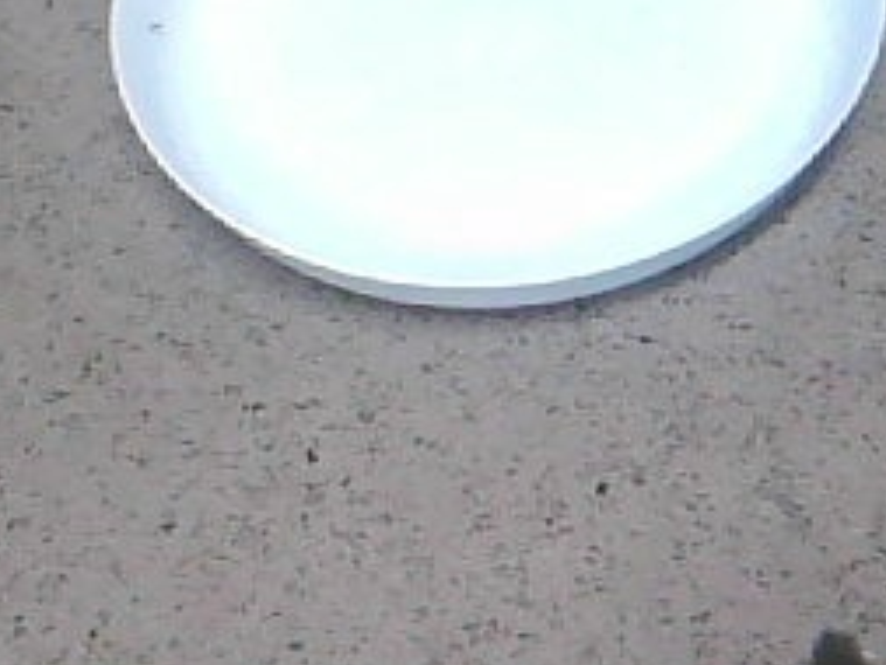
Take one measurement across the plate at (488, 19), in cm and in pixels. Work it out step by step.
Actual size ≈ 18.3 cm
Opposite edges: (113, 22), (884, 22)
Apparent size = 884 - 113 = 771 px
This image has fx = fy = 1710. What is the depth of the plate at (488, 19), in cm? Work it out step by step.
Depth = focal length × actual size / apparent size = 1710 × 18.3 / 771 = 40.6 cm
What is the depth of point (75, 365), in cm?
38.1
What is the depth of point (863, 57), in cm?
39.4
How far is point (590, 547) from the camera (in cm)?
34.5
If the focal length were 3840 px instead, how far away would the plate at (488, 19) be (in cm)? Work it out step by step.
Depth = focal length × actual size / apparent size = 3840 × 18.3 / 771 = 91.1 cm
